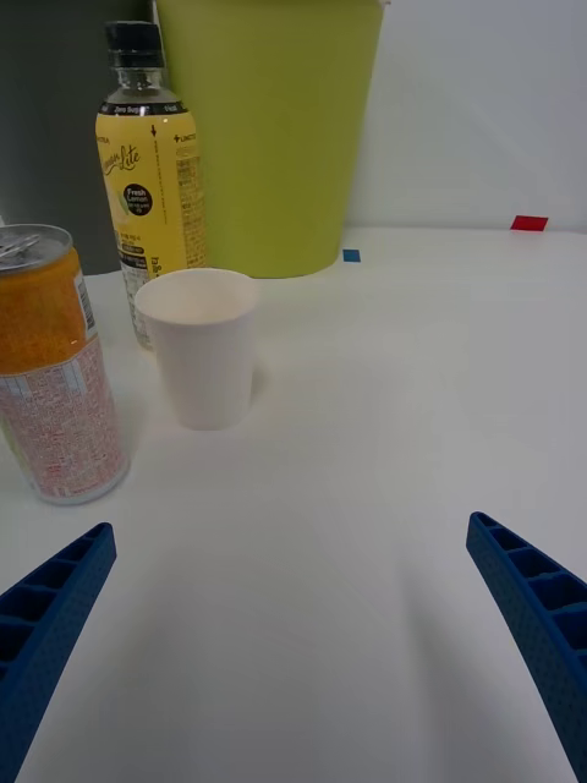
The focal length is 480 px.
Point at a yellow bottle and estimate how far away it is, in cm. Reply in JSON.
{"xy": [149, 171], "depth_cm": 29.0}
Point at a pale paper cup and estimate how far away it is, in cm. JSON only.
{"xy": [198, 346], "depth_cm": 25.5}
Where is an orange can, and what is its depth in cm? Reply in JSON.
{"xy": [53, 367], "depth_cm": 20.5}
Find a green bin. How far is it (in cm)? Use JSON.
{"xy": [270, 129], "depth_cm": 39.3}
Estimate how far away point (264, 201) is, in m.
0.435
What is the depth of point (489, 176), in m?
0.589
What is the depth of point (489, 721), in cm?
17.9
